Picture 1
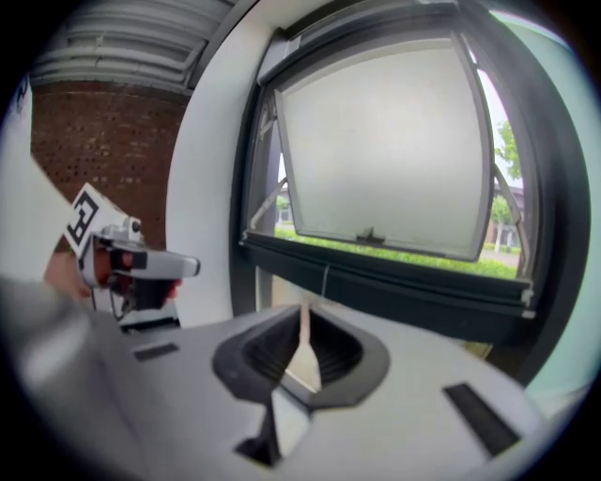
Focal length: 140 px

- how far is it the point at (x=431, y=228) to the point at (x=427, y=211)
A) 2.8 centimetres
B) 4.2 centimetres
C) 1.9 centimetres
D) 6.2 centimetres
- D
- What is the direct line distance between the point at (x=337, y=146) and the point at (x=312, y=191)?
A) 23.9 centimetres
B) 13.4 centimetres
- A
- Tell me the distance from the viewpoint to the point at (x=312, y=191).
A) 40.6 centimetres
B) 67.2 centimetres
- B
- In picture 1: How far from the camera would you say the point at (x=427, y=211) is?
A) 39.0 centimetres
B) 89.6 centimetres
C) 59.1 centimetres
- A
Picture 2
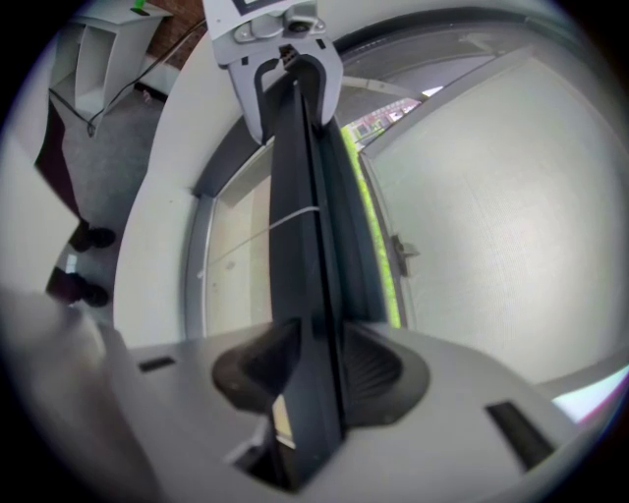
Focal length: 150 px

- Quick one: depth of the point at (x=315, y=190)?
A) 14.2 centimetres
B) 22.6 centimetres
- A
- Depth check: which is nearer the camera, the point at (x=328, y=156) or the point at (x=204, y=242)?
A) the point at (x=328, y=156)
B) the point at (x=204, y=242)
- A
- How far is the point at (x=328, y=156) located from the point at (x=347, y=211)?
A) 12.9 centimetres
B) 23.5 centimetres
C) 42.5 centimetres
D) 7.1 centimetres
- D
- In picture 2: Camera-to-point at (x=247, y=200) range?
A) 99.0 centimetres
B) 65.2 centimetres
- B
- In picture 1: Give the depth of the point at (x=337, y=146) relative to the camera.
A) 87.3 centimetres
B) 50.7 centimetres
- B
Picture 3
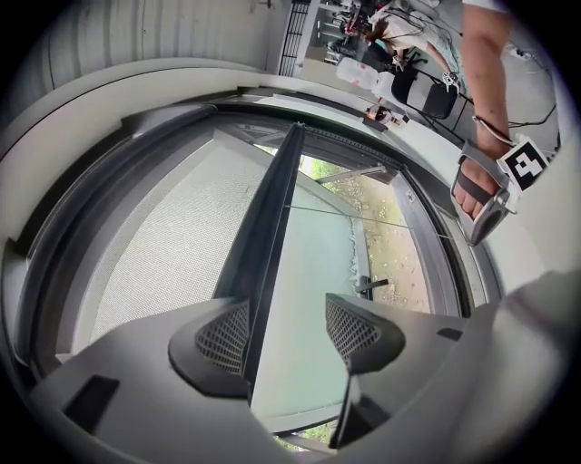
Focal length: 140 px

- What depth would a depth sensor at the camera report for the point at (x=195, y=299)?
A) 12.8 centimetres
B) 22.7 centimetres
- B
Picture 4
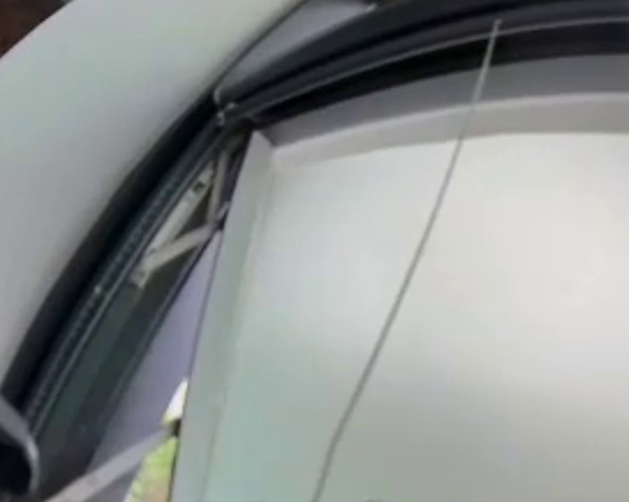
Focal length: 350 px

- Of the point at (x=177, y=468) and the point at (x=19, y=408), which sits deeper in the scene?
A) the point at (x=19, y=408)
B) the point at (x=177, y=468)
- B
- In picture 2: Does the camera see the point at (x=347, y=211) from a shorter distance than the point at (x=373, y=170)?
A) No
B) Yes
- B
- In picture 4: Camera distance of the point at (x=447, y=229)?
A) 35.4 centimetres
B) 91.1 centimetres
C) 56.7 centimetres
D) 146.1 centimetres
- A
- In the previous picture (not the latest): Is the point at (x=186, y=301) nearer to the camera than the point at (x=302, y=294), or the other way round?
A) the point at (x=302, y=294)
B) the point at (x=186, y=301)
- B
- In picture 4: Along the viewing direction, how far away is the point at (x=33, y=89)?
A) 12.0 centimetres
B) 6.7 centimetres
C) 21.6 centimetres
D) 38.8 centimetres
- D
